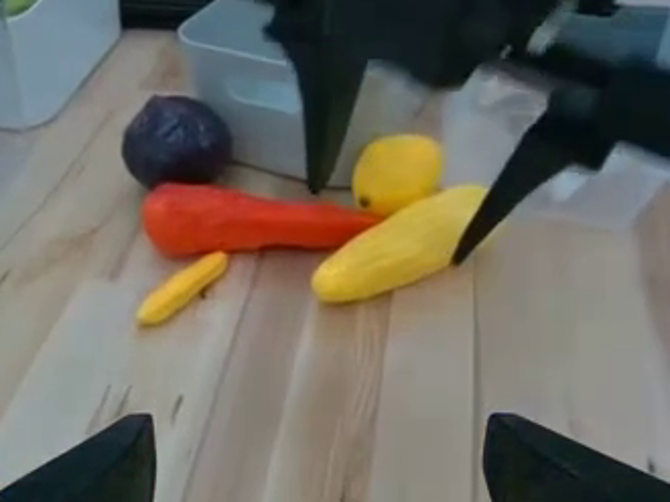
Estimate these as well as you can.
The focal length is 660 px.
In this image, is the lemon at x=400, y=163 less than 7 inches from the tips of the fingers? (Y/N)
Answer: N
